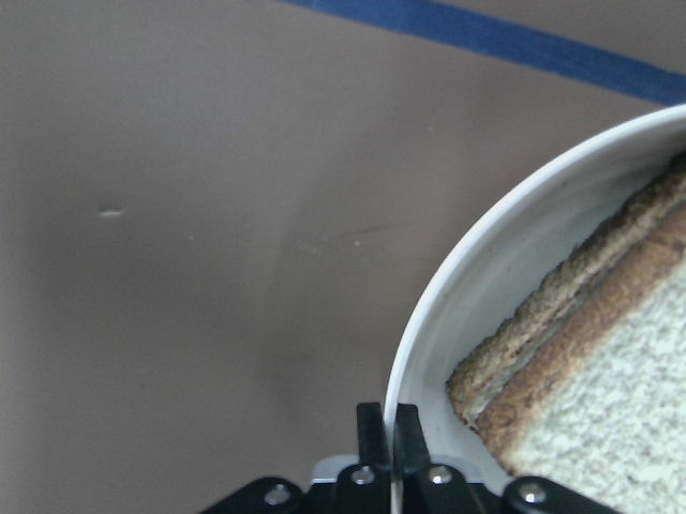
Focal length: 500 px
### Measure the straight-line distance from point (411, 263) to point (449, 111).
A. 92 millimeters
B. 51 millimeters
B.

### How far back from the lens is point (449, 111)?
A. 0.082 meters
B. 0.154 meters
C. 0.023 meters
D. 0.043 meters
B.

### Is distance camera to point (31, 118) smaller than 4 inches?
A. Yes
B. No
B.

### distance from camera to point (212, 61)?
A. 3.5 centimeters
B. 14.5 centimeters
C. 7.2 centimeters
B.

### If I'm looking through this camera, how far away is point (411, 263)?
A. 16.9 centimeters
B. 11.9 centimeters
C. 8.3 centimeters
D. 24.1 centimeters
A.

